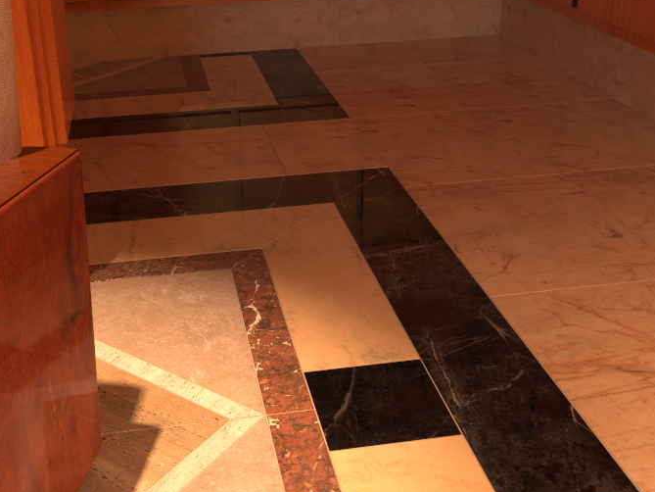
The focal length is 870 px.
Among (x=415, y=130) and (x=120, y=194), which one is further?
(x=415, y=130)

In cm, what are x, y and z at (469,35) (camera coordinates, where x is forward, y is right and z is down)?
(432, 71, -105)

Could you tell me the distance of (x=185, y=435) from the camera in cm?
159

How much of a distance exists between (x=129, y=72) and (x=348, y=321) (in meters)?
2.28

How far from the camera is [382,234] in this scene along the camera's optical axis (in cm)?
233

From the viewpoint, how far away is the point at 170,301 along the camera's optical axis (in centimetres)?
201

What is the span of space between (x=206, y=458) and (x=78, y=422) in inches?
10.2

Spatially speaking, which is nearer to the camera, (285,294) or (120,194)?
(285,294)

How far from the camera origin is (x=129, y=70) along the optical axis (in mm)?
3822

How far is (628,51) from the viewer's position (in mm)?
3251

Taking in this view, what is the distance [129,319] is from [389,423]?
25.7 inches

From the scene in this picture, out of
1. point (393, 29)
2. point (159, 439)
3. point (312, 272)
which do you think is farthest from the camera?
point (393, 29)

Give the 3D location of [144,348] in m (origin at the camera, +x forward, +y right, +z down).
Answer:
(1.84, -0.39, 0.22)

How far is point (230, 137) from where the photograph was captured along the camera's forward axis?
3.01 m

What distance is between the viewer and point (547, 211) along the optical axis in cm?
246

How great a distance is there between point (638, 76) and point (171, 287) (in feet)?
6.61

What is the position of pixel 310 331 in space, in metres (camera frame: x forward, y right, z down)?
(1.90, -0.04, 0.18)

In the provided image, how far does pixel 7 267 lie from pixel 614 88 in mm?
2810

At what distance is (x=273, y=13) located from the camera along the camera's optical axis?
4051mm

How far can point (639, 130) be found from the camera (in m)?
3.05

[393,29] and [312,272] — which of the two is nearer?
[312,272]

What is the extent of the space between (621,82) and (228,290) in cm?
198

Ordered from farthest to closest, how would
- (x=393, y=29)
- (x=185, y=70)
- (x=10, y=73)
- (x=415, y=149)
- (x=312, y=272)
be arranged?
(x=393, y=29)
(x=185, y=70)
(x=415, y=149)
(x=312, y=272)
(x=10, y=73)
